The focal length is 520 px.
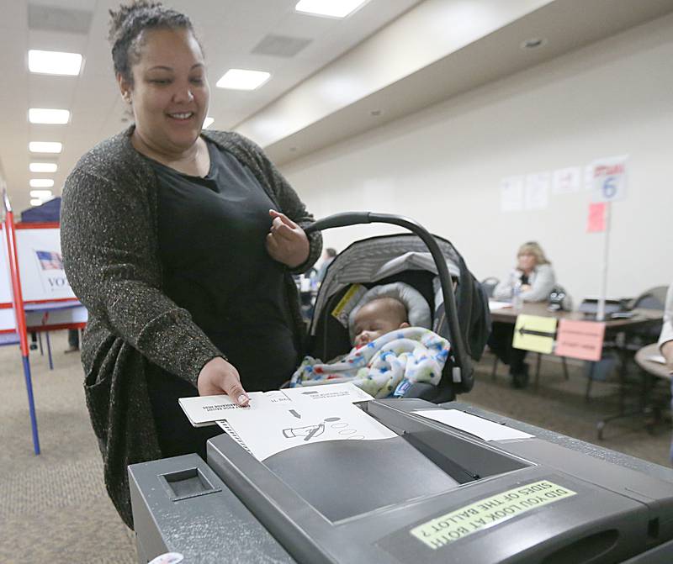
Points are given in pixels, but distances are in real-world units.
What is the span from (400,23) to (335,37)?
27.8 inches

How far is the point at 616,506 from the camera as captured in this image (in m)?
0.44

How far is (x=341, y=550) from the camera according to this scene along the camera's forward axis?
378 millimetres

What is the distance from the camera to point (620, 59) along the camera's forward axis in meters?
4.09

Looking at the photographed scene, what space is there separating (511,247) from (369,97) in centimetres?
223

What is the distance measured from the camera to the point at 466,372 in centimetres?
106

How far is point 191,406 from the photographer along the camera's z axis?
0.65 metres

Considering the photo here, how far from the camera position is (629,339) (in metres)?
3.22

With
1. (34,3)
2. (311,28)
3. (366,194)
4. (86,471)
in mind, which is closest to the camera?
(86,471)

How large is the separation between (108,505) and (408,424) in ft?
6.53

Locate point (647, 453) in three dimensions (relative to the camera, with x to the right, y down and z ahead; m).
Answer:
(1.58, 0.87, 2.65)

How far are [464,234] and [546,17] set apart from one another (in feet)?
7.55

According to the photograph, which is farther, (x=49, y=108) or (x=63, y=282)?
(x=49, y=108)

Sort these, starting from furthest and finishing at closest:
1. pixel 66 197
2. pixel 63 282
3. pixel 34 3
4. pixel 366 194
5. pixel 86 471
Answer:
pixel 366 194 > pixel 34 3 > pixel 63 282 > pixel 86 471 > pixel 66 197

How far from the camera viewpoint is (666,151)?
3.84 metres

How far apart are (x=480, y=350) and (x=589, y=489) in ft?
2.94

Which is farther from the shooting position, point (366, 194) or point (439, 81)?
point (366, 194)

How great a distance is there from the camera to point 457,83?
523 cm

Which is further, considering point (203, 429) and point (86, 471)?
point (86, 471)

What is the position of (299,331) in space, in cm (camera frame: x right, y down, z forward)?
(-9, 12, 123)

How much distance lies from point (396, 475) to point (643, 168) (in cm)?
425

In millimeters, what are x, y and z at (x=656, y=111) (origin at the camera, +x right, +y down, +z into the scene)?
(2382, -1271, 3877)

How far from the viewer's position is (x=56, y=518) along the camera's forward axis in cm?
208
